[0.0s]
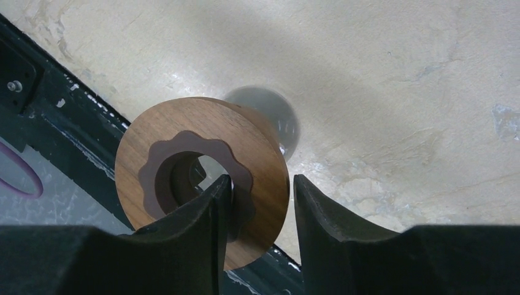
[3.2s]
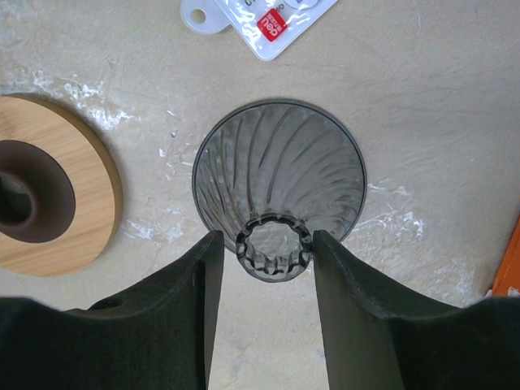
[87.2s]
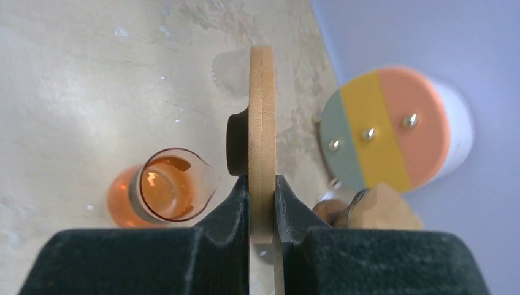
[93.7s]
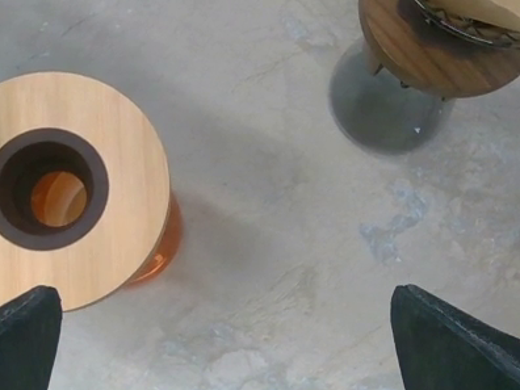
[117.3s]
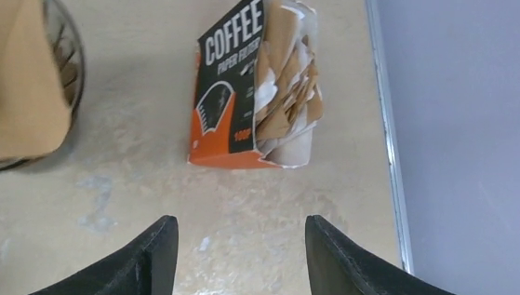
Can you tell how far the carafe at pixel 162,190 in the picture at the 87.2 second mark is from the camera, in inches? About 10.5 inches
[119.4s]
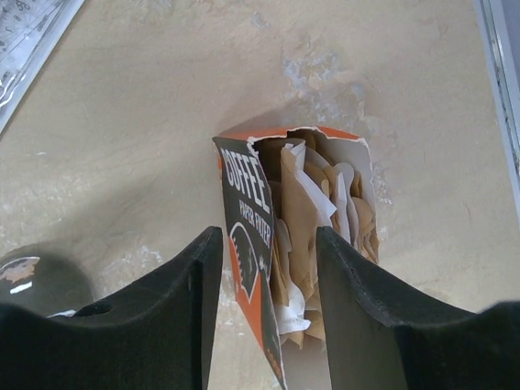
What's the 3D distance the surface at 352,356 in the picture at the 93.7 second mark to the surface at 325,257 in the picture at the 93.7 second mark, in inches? About 2.8 inches
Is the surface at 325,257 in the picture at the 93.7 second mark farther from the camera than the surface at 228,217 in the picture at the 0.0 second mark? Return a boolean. True
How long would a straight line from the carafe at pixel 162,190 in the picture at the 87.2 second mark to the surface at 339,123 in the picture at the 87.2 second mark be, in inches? About 15.2 inches
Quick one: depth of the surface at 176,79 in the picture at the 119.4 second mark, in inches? About 11.5 inches
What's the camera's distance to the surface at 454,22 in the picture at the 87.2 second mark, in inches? About 20.9 inches
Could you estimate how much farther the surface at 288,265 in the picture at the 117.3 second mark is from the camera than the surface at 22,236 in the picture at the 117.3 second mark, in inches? About 3.8 inches
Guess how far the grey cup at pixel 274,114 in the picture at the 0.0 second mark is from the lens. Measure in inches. About 10.6 inches
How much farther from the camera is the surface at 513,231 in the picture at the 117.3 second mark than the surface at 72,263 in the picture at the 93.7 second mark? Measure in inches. 6.5 inches
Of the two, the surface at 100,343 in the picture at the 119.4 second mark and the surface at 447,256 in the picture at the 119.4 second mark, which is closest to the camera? The surface at 100,343 in the picture at the 119.4 second mark
